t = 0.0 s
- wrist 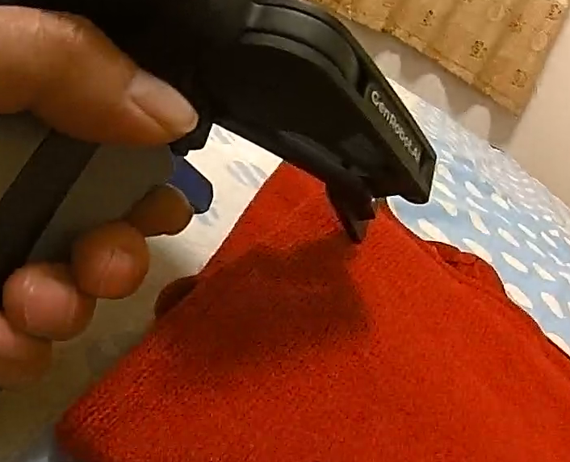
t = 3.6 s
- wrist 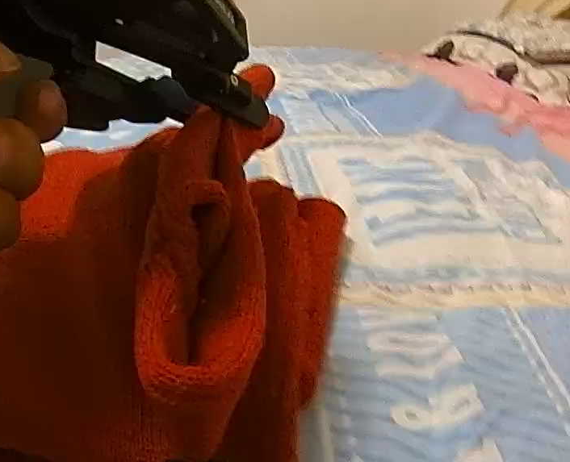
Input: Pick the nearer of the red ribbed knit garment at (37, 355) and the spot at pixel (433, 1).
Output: The red ribbed knit garment at (37, 355).
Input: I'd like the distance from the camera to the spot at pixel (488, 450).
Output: It's 7.0 inches away.
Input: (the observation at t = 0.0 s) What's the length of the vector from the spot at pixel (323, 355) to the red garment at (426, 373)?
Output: Estimated: 2.0 inches.
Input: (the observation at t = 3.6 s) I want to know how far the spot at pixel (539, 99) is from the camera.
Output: Estimated at 36.8 inches.
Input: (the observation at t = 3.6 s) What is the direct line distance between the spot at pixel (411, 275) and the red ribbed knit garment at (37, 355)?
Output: Straight line: 8.8 inches.
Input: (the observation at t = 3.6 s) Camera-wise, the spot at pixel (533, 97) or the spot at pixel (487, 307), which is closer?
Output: The spot at pixel (487, 307).
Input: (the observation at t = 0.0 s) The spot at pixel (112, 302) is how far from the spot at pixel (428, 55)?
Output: They're about 80.1 inches apart.
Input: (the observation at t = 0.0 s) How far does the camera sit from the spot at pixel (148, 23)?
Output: Maybe 3.4 inches.
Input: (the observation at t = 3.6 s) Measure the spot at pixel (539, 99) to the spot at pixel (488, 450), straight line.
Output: Looks like 38.0 inches.
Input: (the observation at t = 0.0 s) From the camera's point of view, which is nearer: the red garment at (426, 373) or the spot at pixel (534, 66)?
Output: Should be the red garment at (426, 373).
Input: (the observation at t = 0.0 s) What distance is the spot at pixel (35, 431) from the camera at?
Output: Maybe 4.4 inches.
